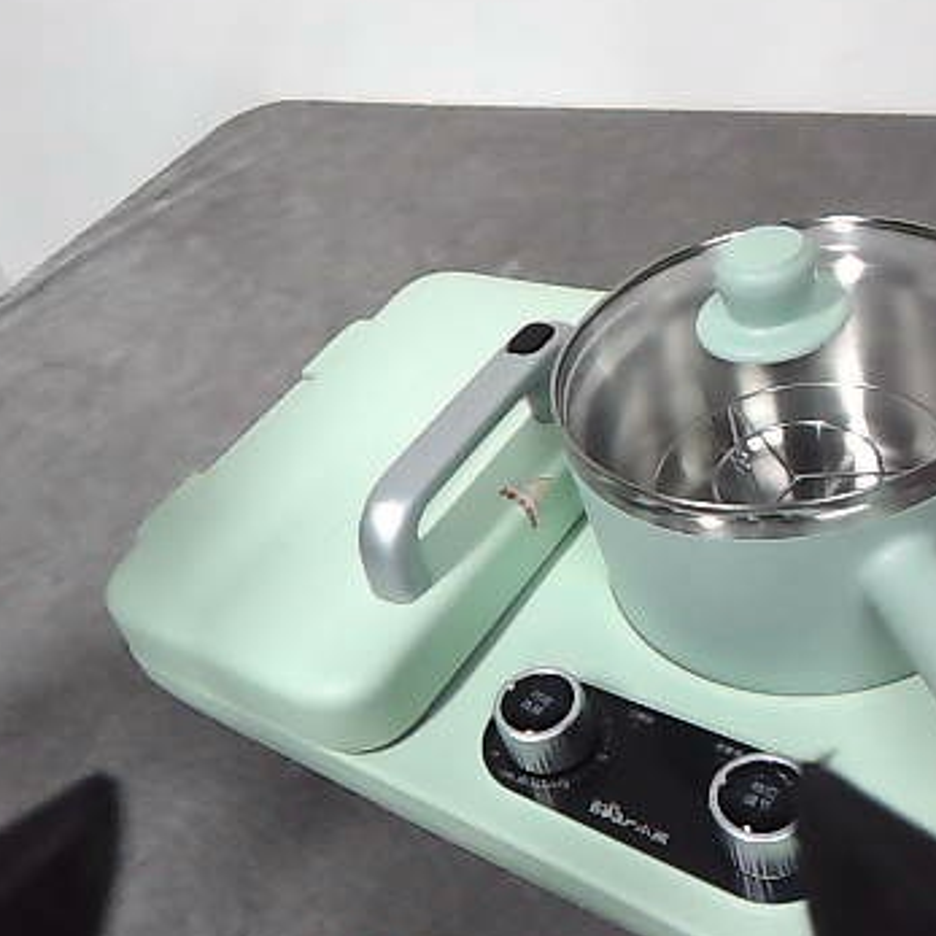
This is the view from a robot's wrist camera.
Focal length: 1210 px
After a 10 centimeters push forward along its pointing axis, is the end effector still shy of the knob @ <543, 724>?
Yes

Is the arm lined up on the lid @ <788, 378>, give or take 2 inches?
No

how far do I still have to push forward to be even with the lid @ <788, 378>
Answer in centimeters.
29.1

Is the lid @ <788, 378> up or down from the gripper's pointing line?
down

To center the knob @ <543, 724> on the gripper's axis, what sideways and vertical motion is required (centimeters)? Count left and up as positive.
(-3.0, -14.4)

